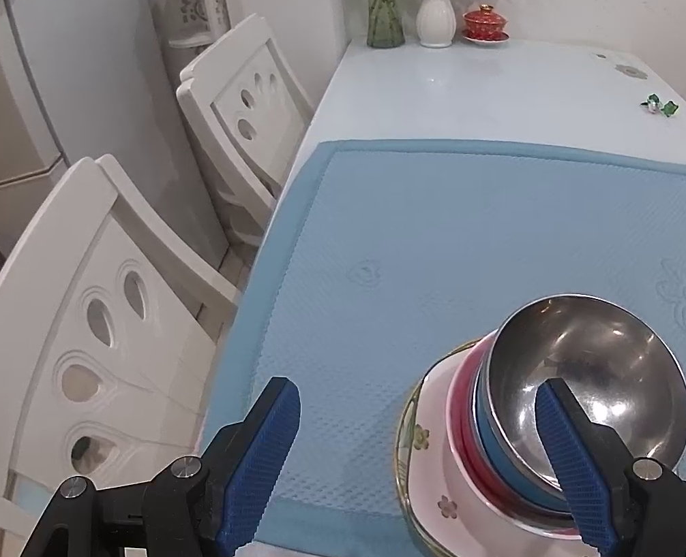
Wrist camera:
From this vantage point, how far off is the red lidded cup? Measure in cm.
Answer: 76.1
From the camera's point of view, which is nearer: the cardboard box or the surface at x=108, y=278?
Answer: not in the image
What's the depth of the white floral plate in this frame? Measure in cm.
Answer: 19.9
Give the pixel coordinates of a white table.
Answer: x=487, y=94
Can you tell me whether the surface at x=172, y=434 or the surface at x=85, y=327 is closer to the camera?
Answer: surface at x=85, y=327
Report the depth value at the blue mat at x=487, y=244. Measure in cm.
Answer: 39.4
